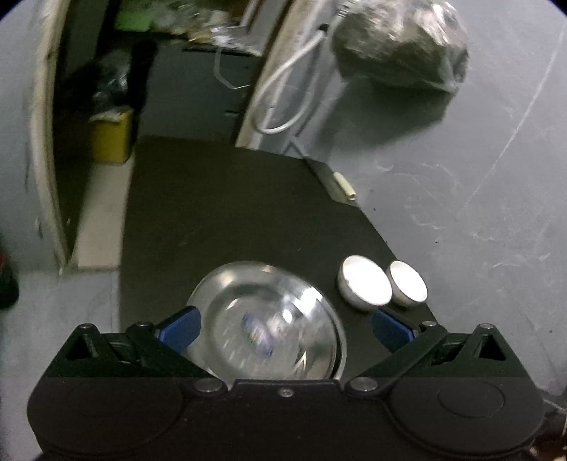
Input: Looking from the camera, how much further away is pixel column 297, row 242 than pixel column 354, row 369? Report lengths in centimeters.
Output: 12.8cm
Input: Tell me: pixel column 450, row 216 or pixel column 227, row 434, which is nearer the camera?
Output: pixel column 227, row 434
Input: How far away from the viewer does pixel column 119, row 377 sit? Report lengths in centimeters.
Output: 5.5cm
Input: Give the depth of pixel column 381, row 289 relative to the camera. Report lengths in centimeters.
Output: 36.3cm
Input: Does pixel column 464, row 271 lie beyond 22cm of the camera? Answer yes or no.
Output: yes
